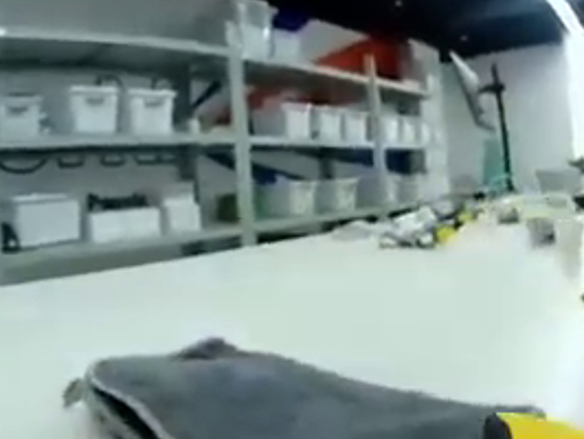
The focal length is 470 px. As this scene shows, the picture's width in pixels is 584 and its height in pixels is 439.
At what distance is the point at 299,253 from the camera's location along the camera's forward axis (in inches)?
51.14

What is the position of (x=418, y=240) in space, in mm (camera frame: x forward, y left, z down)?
(1257, -351, 57)

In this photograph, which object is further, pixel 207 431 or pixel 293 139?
pixel 293 139

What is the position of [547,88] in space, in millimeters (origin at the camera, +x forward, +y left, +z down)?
(5094, -3298, -1589)

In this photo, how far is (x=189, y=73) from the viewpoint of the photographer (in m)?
3.137

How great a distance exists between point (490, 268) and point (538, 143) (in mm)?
5224

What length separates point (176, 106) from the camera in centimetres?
318.9

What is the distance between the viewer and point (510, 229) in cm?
143.4

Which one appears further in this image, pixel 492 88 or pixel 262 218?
pixel 262 218

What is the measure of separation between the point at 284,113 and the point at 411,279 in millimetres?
2488

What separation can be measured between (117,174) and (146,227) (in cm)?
48.0

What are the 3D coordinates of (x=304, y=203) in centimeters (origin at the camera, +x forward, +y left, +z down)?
(340.9, -8.9, -12.0)

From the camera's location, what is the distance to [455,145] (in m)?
5.600

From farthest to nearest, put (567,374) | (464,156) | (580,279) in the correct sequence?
(464,156) → (580,279) → (567,374)

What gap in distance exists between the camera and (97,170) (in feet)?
9.108

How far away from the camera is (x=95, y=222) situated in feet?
7.978

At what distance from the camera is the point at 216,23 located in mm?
3100

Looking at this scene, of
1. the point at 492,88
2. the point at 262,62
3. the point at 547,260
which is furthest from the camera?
the point at 262,62

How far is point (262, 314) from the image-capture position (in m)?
0.686

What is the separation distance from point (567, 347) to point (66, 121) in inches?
88.24

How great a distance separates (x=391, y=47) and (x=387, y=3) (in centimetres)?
92.5

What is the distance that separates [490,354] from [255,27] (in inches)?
117.30

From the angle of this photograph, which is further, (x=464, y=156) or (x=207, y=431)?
(x=464, y=156)
